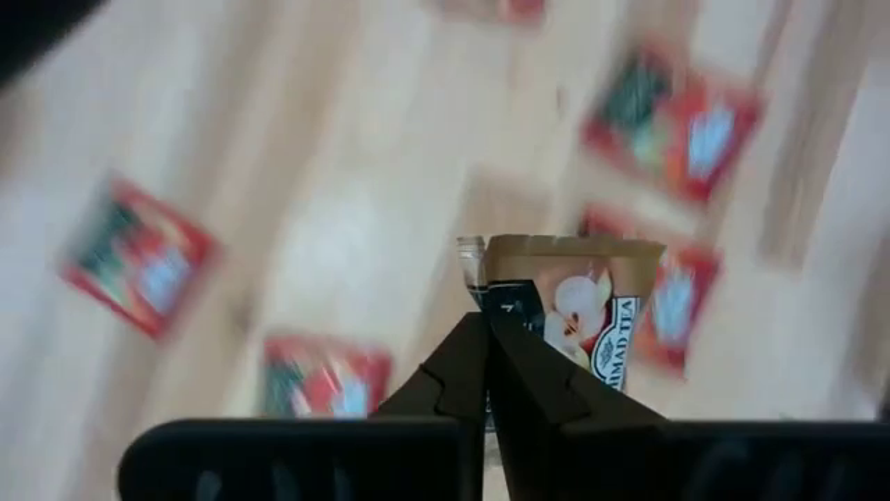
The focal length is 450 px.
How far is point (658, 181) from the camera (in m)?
0.235
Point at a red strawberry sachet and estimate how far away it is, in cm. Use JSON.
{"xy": [672, 123], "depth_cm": 23.4}
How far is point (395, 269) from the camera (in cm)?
24.7
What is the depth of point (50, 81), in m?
0.272
